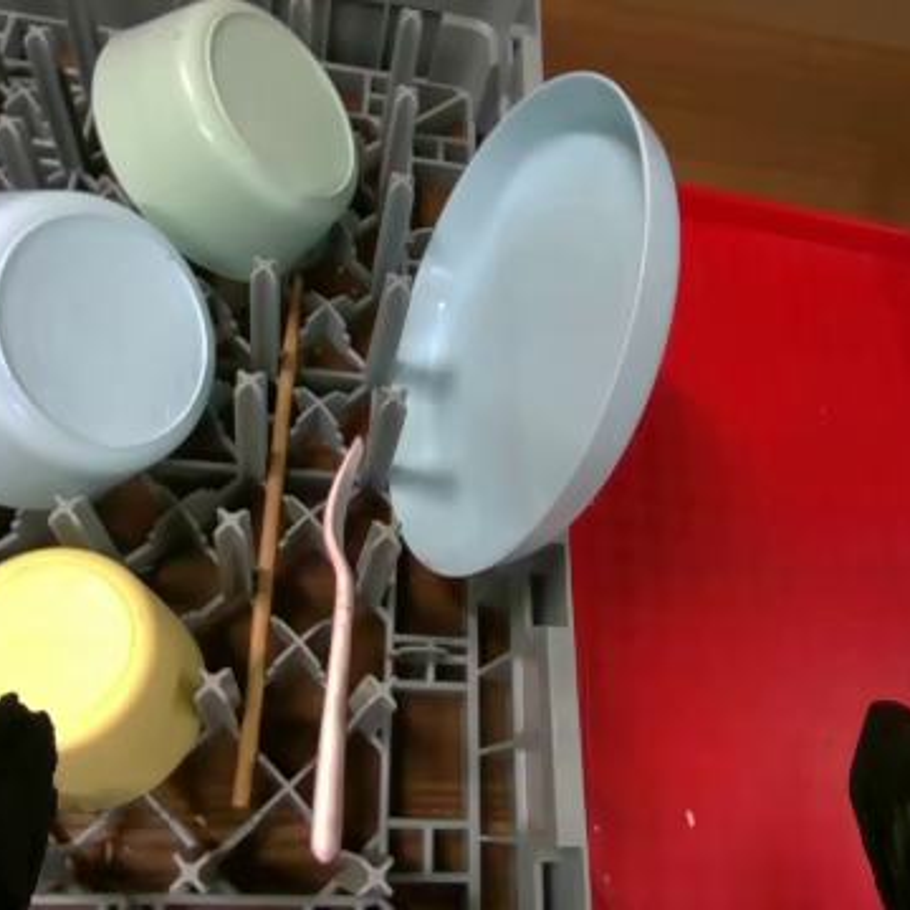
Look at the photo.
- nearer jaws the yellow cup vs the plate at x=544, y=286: the yellow cup
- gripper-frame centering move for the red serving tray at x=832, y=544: right by 19.3 cm; down by 15.1 cm
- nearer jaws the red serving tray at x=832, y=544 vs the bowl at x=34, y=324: the bowl
